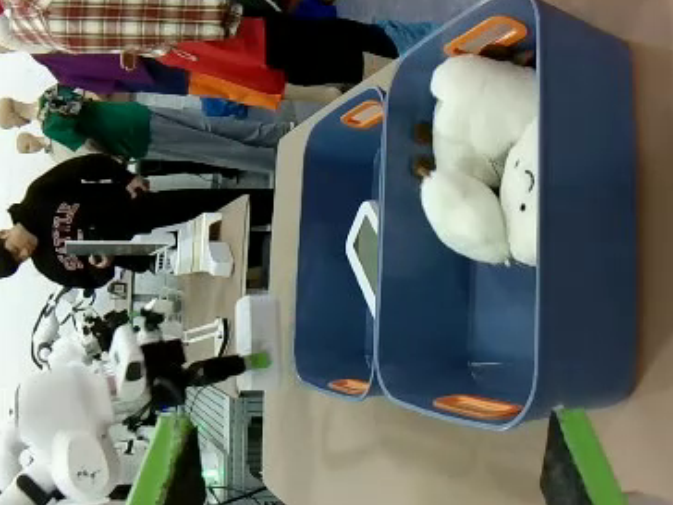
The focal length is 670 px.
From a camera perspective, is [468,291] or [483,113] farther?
[468,291]

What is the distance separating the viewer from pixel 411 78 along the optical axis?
0.537 m

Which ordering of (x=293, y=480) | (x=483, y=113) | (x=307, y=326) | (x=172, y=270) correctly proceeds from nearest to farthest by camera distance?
1. (x=483, y=113)
2. (x=307, y=326)
3. (x=293, y=480)
4. (x=172, y=270)

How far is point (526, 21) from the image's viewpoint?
0.428 metres

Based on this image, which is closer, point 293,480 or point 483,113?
point 483,113

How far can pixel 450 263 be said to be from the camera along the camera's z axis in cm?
55.7

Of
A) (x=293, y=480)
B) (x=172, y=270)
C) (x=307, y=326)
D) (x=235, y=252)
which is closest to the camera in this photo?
(x=307, y=326)

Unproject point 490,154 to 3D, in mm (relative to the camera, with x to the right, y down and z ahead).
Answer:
(115, -73, 486)

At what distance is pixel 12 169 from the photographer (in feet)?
15.869

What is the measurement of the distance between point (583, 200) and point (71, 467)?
26.97 inches

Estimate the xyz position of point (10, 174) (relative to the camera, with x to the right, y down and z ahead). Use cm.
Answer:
(-257.1, -61.0, 482.4)

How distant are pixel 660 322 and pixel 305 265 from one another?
1.357 feet

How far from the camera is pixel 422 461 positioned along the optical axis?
629 millimetres

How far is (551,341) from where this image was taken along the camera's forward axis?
352mm

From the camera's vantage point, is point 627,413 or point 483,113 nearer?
point 627,413

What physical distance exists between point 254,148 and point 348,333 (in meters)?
2.847

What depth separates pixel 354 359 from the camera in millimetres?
731

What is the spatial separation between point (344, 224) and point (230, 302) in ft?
4.563

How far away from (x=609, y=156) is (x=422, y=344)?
22.5 centimetres

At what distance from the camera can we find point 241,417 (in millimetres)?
2012

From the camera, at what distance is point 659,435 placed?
36.9 centimetres

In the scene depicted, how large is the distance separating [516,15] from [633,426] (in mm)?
284

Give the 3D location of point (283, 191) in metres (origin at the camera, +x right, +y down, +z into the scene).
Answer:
(-0.087, -0.100, 1.096)
